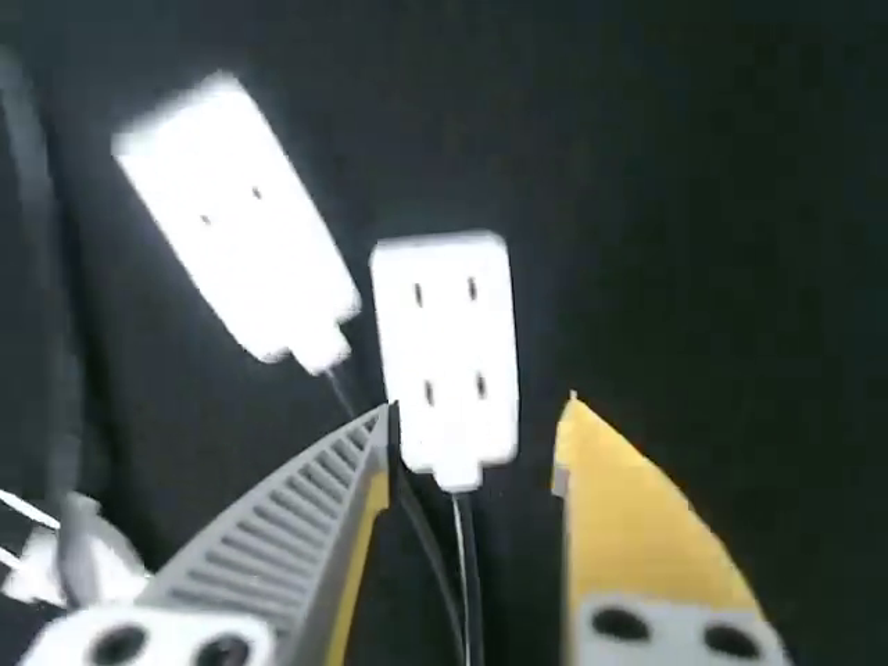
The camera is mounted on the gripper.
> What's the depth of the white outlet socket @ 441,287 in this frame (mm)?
About 151 millimeters
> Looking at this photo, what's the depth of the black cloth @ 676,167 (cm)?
About 15.3 centimeters
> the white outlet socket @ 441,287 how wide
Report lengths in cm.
About 3.3 centimeters
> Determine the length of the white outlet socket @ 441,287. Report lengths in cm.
About 6.3 centimeters
